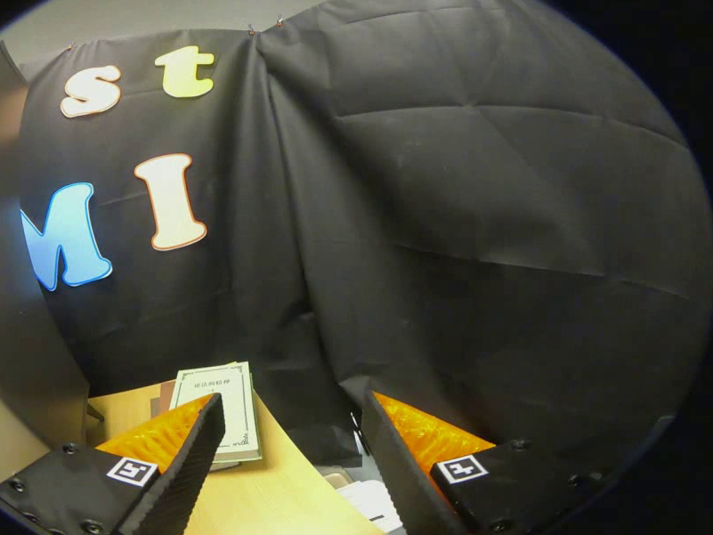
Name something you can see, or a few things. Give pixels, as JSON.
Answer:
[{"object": "desk", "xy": [263, 514]}]

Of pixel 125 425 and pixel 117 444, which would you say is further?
pixel 125 425

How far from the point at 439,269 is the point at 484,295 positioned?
12.3 cm

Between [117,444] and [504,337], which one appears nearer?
[117,444]

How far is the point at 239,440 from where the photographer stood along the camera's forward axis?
346 mm

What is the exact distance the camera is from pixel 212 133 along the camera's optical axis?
714 millimetres

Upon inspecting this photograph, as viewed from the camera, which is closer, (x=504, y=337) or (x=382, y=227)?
(x=504, y=337)

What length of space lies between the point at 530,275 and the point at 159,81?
1163mm

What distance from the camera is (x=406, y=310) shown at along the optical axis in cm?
69.6

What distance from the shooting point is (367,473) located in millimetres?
932

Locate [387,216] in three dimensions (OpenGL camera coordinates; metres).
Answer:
(0.077, 0.135, -0.662)

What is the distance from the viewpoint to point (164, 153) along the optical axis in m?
0.620

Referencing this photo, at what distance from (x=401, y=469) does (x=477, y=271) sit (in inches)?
21.35

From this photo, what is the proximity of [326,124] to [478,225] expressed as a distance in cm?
48.0

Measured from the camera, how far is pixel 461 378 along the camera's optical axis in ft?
2.081

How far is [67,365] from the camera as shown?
0.301 m

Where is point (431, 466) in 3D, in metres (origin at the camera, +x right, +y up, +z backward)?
(0.033, -0.079, -0.077)

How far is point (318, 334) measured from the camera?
88.9 cm
